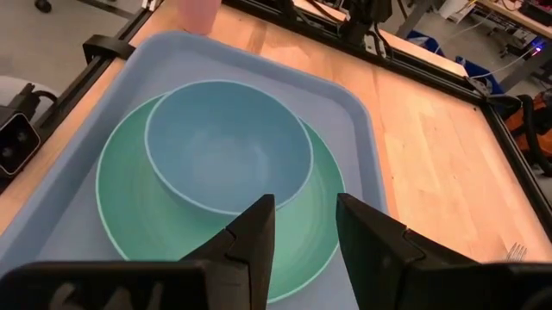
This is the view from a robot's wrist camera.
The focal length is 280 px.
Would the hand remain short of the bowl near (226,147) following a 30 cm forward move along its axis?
no
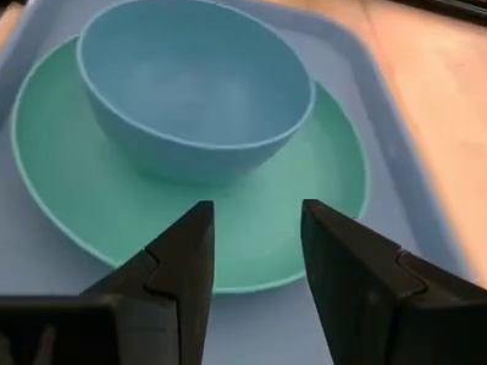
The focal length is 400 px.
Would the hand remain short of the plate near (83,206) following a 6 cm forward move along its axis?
yes
